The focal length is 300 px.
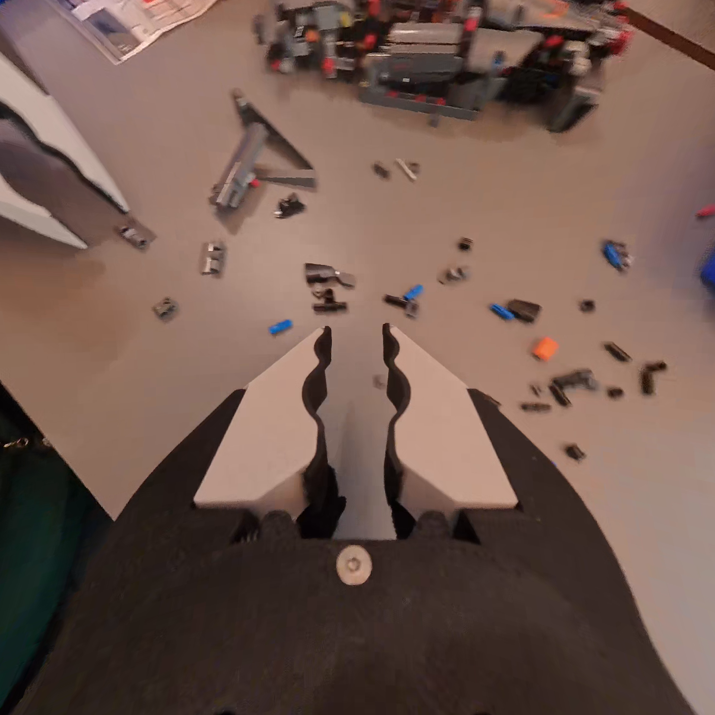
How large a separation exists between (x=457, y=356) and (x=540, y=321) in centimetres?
6.5

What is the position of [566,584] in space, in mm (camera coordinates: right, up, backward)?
(35, -38, -51)

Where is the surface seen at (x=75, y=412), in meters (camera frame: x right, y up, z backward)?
(-0.182, -0.035, -0.194)

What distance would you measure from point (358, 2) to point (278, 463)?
332 mm

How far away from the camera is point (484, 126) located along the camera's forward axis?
252mm

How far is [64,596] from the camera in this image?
0.233 metres

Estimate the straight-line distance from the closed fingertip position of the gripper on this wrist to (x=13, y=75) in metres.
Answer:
0.240

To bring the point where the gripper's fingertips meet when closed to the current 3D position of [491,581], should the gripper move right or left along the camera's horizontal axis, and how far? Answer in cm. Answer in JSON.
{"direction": "right", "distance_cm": 2.1}

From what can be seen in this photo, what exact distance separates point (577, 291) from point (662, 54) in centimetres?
26.2

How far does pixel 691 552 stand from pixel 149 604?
0.888 feet

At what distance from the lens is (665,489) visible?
18.3 cm

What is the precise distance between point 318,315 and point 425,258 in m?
0.090

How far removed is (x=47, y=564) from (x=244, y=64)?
42.6 centimetres

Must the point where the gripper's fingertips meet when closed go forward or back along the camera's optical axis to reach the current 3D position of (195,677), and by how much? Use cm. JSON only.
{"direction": "back", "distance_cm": 11.4}

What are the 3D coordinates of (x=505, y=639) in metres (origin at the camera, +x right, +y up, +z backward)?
(0.021, -0.039, -0.042)

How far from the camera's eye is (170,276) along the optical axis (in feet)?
0.715

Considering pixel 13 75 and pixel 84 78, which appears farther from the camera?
pixel 84 78

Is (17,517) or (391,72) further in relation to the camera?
(391,72)

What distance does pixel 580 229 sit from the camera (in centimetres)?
22.8

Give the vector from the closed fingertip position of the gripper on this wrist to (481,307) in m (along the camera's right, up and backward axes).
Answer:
(0.088, 0.021, -0.061)

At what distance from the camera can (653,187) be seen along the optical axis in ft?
0.778

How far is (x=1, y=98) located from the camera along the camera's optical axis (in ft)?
0.545

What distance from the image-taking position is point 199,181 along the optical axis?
238 mm

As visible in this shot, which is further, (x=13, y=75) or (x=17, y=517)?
(x=17, y=517)

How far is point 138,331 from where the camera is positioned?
0.208 metres

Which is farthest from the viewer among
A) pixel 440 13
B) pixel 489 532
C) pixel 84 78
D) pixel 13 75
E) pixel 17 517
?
pixel 84 78

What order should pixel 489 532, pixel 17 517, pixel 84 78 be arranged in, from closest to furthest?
pixel 489 532, pixel 17 517, pixel 84 78
